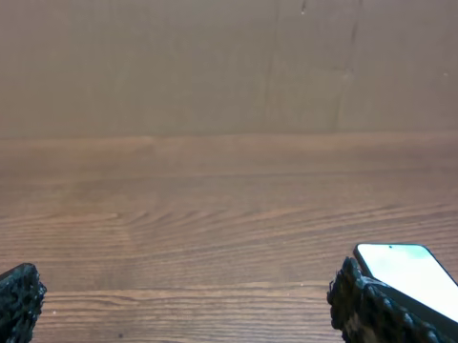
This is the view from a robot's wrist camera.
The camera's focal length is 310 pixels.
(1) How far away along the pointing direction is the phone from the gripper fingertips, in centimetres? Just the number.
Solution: 16.6
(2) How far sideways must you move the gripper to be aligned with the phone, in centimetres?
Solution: 21.2 to the right
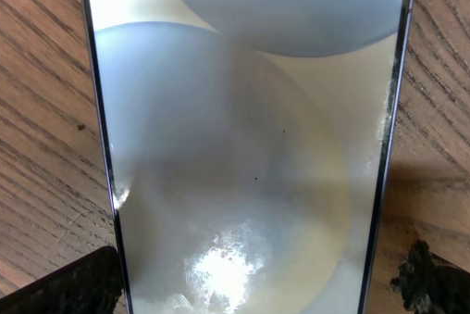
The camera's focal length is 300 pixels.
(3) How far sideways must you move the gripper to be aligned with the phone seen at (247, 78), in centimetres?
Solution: 0.4 to the left
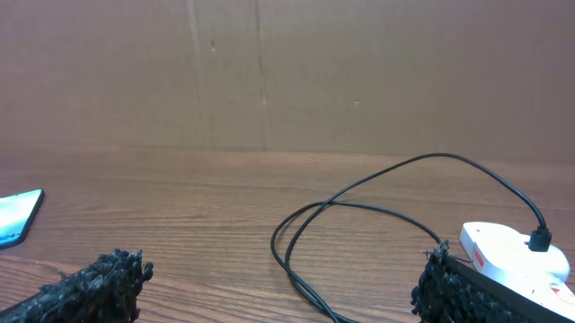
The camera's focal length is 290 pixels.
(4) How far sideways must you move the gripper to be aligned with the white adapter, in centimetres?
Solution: 21.5 to the right
